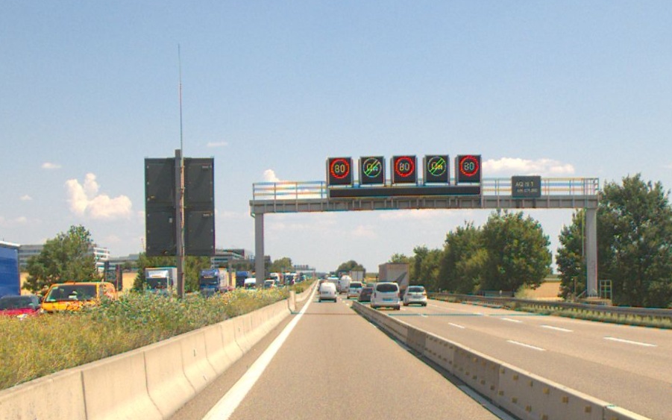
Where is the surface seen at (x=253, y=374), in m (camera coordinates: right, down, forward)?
(-1.48, 2.84, 21.67)

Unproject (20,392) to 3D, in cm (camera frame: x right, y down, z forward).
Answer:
(-216, 118, 820)

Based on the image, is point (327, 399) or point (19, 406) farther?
point (327, 399)

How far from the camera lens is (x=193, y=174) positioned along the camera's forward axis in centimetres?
3188

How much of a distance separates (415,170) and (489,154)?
177 inches

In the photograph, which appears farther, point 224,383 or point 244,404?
point 224,383

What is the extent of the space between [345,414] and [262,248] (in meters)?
57.2

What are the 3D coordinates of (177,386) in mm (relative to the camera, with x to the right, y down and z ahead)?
(-2078, 2201, 15686)

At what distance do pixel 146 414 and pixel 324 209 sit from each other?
59.2m

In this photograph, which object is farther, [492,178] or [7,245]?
[492,178]

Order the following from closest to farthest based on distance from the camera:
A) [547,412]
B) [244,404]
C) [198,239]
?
[547,412] < [244,404] < [198,239]

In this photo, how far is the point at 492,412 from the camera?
15.2m

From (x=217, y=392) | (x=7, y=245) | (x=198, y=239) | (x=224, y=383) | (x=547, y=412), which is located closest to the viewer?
(x=547, y=412)

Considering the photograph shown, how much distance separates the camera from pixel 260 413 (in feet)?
48.9

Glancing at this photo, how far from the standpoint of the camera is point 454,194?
7120 centimetres

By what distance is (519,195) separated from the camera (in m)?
71.8

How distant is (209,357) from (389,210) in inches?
2011

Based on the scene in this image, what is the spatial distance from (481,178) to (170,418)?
200 feet

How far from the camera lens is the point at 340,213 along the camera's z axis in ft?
234

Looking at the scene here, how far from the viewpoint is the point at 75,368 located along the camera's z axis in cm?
1097

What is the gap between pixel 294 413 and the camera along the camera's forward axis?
48.5 feet

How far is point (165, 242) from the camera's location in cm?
3172

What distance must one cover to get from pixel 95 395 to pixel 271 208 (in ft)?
201
